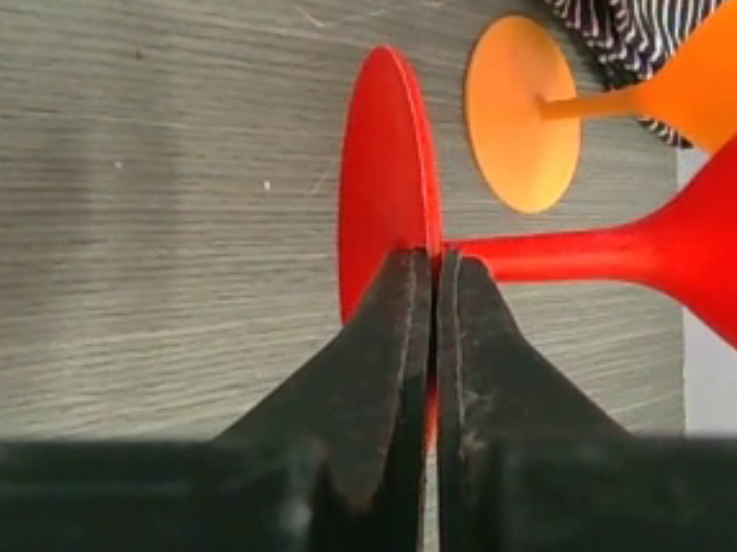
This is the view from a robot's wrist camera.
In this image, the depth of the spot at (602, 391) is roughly 41.3 centimeters.
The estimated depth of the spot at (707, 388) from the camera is 48.8 centimeters.
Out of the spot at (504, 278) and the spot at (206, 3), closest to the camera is the spot at (504, 278).
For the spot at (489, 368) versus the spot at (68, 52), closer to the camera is the spot at (489, 368).
